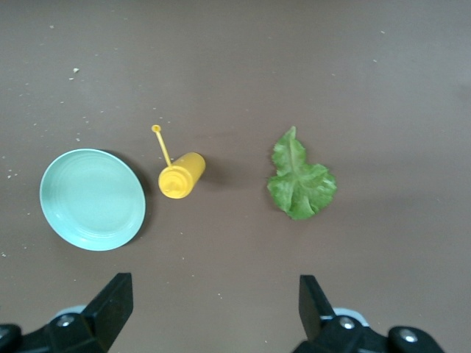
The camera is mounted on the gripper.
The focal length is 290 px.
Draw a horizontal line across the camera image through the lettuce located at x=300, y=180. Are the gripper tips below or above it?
In the camera image, the gripper tips are below the lettuce located at x=300, y=180.
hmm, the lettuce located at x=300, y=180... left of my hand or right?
The answer is right.
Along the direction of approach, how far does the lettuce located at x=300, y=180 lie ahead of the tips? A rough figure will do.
It's 14 in.
